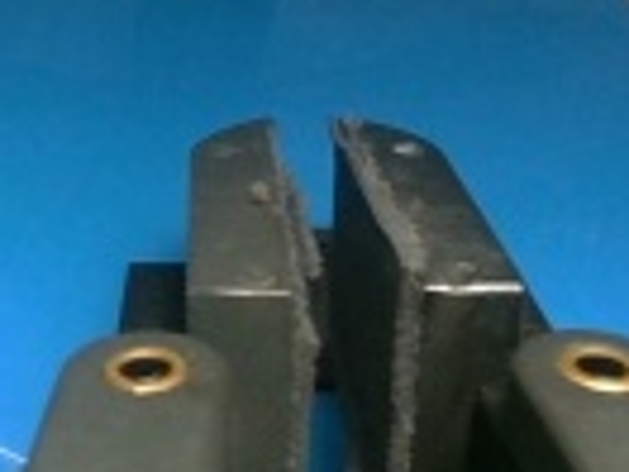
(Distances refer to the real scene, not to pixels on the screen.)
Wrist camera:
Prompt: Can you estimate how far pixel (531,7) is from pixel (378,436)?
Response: approx. 94 mm

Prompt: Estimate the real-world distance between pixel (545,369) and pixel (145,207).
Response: approx. 64 mm

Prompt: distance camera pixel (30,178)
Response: approx. 124 mm

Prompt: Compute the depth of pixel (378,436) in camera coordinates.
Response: approx. 82 mm

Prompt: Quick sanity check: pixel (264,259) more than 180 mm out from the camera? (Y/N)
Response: N

